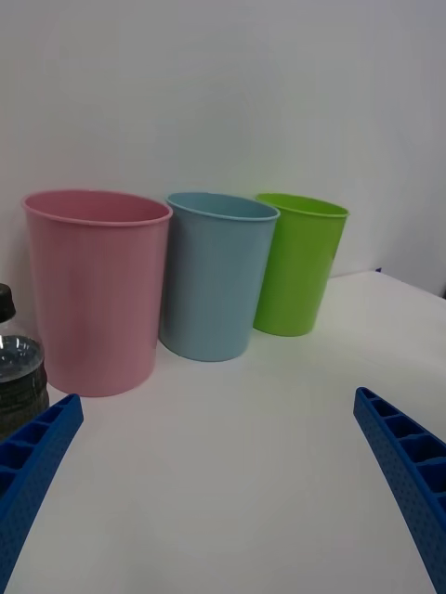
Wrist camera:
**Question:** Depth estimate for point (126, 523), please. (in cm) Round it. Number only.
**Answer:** 30

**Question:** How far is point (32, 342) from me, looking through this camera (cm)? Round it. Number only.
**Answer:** 31

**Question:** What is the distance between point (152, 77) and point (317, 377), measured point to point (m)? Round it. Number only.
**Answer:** 0.47

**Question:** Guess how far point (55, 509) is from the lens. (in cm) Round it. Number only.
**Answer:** 31

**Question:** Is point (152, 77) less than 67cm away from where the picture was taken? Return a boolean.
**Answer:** True

